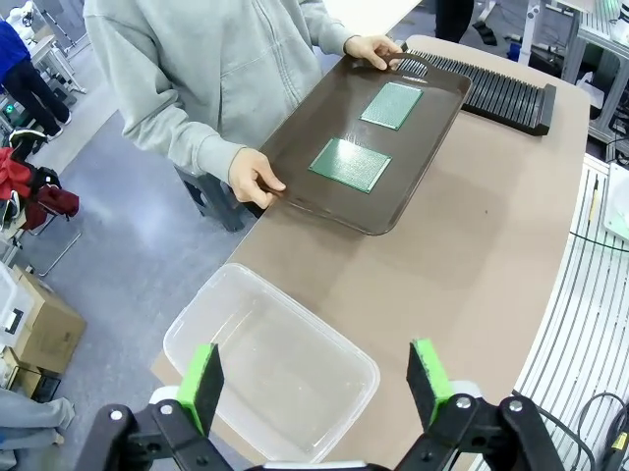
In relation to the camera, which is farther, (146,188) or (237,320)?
(146,188)

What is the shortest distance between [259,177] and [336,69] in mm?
319

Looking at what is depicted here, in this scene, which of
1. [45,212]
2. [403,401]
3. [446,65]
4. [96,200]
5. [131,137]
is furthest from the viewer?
[96,200]

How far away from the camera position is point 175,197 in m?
2.05

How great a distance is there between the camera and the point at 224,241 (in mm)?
1824

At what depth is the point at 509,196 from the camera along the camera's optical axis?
2.141 feet

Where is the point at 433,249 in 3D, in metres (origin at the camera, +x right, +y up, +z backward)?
(0.222, -0.018, -0.637)

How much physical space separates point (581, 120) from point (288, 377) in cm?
93.2

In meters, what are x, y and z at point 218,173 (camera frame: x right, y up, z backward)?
(-0.157, 0.110, -0.558)

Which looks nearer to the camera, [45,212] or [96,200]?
[45,212]

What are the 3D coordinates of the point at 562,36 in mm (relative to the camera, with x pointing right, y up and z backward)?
(2090, 1717, -2095)

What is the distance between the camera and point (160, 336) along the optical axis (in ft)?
5.33

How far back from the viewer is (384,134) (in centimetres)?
58.6

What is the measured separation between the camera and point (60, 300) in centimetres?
173.3

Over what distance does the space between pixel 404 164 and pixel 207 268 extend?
1.43 m

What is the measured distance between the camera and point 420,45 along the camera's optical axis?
925mm

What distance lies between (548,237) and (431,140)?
12.35 inches

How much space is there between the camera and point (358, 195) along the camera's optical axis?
54.1cm

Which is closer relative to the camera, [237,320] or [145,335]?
[237,320]

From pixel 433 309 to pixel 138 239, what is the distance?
1875 mm

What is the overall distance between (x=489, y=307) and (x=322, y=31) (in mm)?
666

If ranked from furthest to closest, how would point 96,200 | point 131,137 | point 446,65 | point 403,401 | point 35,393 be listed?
point 96,200
point 35,393
point 446,65
point 131,137
point 403,401

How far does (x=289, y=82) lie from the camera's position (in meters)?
0.68
